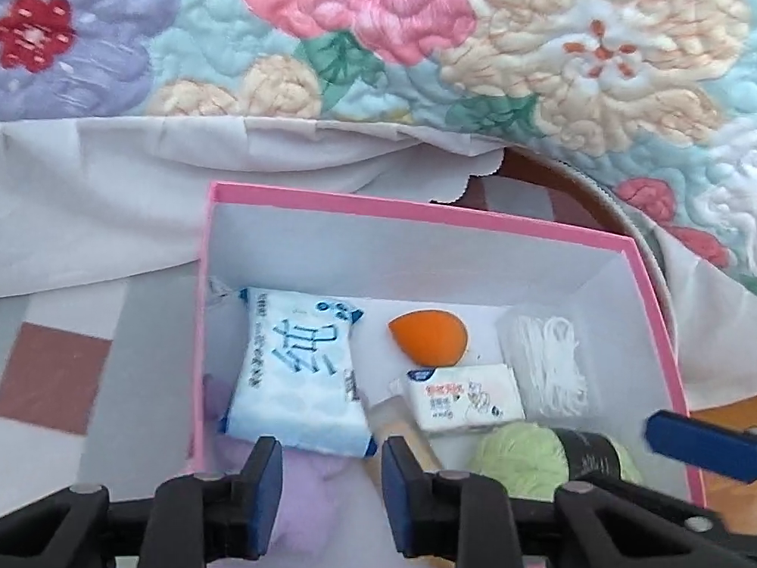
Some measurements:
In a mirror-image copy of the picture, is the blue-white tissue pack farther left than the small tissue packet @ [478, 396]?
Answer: No.
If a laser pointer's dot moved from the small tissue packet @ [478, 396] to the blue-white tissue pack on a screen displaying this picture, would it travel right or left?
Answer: Left.
